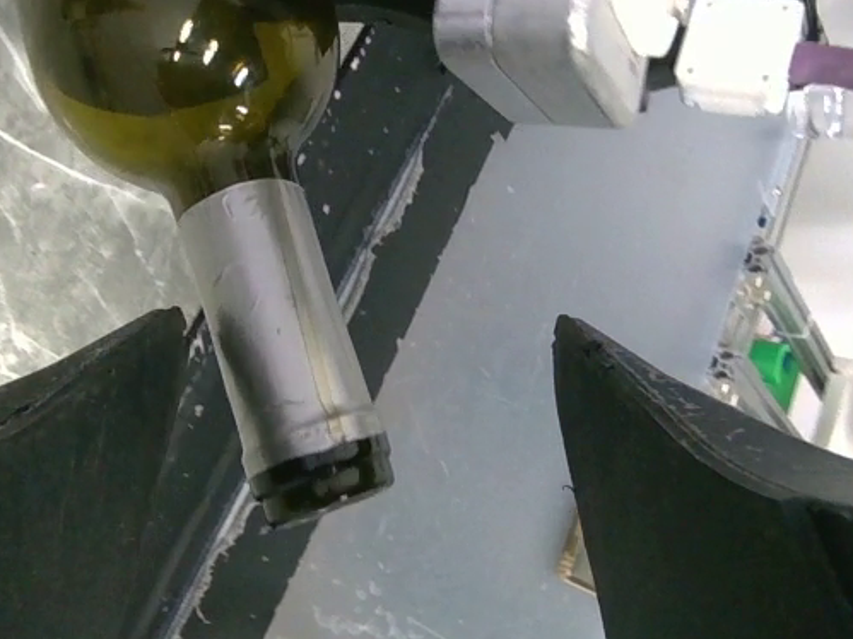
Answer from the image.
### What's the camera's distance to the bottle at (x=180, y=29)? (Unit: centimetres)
15.5 cm

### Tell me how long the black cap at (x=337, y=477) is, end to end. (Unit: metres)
0.025 m

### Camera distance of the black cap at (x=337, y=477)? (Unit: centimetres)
13.6 cm

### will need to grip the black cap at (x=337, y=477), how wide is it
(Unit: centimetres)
1.1 cm

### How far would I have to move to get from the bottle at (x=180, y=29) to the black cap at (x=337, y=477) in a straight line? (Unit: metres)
0.097 m

